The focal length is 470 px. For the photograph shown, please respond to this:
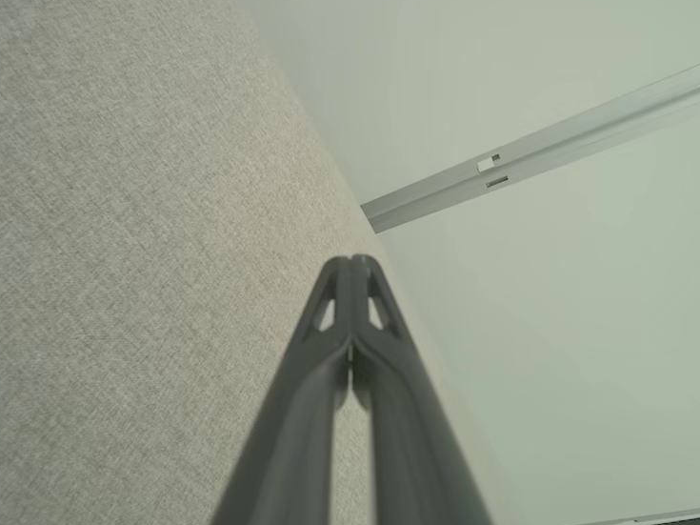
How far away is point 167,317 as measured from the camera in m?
0.195

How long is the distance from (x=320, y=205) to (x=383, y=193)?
445mm

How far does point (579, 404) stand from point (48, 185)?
1059mm

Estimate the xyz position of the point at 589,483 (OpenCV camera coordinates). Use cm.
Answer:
(56.5, 52.1, 111.0)

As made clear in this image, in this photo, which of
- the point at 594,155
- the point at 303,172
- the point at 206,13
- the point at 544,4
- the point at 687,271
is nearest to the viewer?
the point at 206,13

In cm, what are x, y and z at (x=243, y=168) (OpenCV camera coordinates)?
(-6.5, -5.8, 28.0)

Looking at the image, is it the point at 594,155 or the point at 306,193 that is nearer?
the point at 306,193

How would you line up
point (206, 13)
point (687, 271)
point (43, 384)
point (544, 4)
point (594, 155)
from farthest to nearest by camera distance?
point (687, 271) > point (594, 155) > point (544, 4) > point (206, 13) > point (43, 384)

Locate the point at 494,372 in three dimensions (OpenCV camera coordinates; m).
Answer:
(0.303, 0.227, 0.979)

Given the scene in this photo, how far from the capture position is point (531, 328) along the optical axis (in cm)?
90.3

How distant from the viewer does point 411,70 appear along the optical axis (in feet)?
2.216

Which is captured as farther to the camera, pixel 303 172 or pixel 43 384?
pixel 303 172

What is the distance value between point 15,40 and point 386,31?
1.874 ft

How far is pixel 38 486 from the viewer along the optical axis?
138 mm

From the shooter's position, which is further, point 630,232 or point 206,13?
point 630,232

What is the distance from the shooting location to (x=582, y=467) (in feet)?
3.550

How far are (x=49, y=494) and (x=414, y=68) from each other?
0.670 metres

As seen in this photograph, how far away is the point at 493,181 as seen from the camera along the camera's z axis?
2.481 feet

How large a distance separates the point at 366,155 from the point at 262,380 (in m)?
0.581

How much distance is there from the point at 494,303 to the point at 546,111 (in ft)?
1.199

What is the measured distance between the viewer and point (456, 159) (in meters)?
0.741

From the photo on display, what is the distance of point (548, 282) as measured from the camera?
0.844 metres

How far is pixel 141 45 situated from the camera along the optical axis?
0.763 feet
